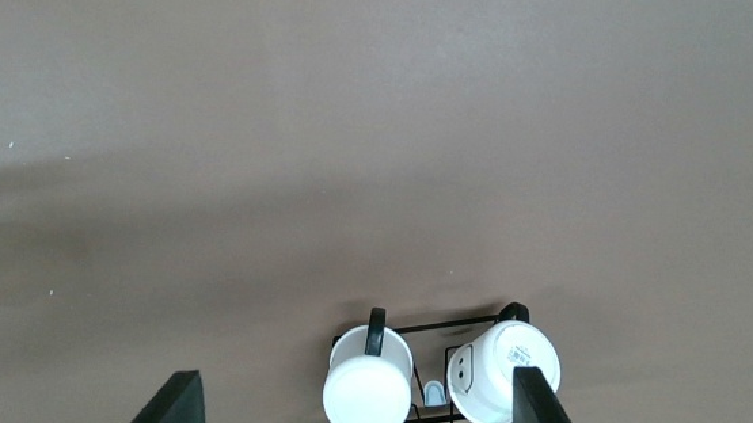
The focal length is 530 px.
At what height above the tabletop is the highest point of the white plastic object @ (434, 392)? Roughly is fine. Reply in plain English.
It reaches 5 in.

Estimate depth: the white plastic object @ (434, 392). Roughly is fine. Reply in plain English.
I'd estimate 21 in.

